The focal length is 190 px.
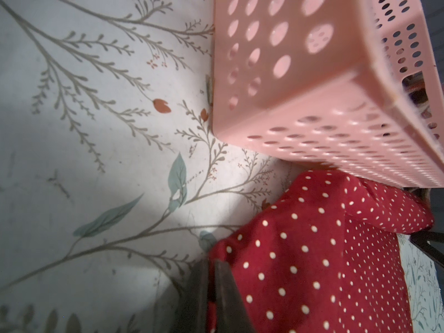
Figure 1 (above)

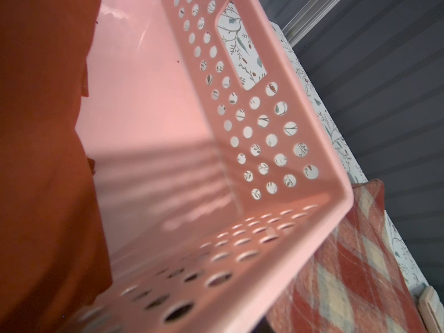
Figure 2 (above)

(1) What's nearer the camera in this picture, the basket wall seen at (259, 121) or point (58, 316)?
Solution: Point (58, 316).
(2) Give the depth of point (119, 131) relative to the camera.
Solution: 4.9 inches.
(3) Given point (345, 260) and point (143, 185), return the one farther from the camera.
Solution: Point (345, 260).
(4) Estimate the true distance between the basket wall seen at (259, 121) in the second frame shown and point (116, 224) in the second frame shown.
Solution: 4.4 inches.
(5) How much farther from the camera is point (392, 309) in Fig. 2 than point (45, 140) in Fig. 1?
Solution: 7.6 inches.
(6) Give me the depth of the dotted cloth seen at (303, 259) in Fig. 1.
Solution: 4.0 inches.
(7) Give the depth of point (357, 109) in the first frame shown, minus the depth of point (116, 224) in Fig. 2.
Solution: -1.1 inches.
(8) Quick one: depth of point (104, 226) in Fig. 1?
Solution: 2.9 inches.
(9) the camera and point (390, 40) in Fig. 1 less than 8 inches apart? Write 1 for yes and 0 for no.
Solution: 0
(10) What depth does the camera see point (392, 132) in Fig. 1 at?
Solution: 3.6 inches.
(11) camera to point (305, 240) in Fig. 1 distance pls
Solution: 4.2 inches.
